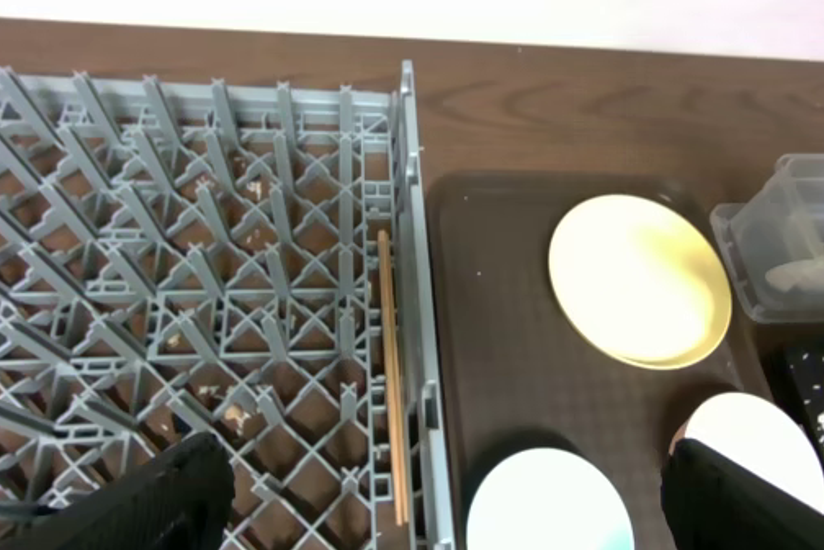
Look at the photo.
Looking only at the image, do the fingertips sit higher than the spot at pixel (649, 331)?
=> No
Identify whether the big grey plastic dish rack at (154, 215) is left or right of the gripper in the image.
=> Left
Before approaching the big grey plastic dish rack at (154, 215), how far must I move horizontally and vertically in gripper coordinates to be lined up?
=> Left: 0.24 m / down: 0.07 m
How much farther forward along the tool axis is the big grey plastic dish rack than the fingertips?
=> 0.33 m
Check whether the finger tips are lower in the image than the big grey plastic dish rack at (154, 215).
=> Yes
